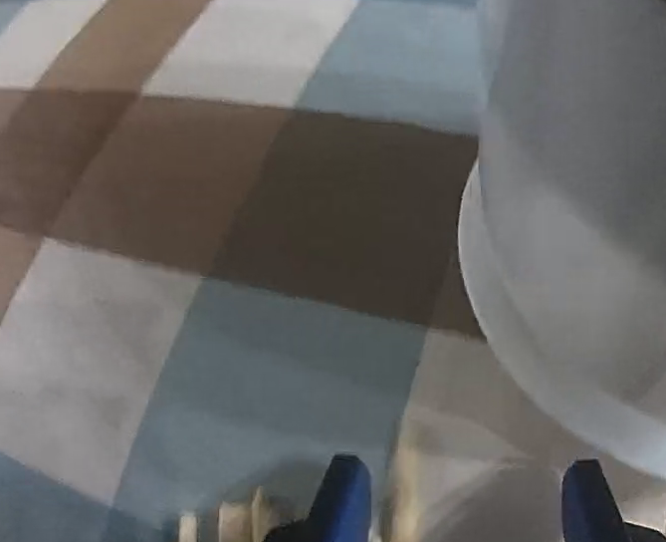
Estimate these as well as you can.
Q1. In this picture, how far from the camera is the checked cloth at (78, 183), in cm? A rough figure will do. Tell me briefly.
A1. The depth of the checked cloth at (78, 183) is 19 centimetres.

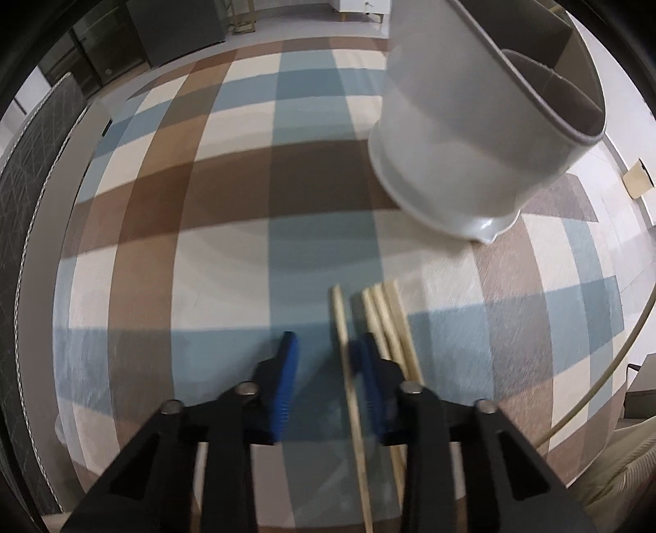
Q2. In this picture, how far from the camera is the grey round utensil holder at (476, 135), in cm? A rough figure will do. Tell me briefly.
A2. The depth of the grey round utensil holder at (476, 135) is 7 centimetres.

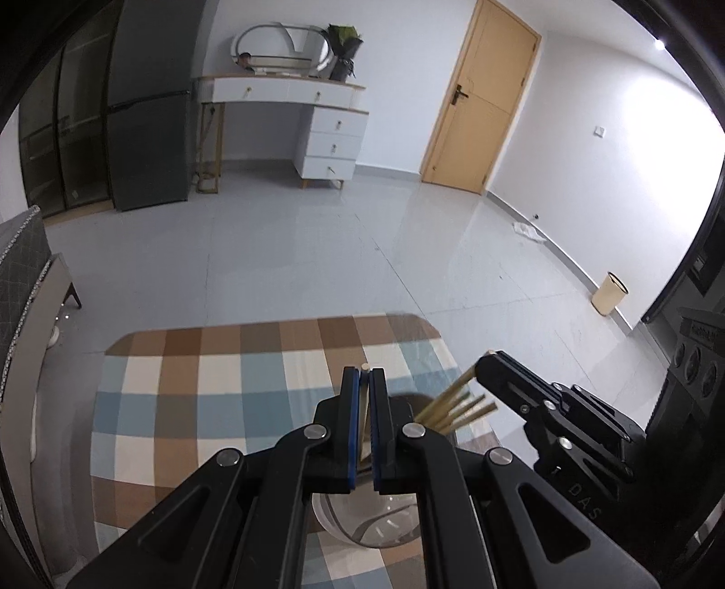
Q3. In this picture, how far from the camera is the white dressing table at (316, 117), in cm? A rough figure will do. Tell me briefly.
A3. The depth of the white dressing table at (316, 117) is 127 centimetres.

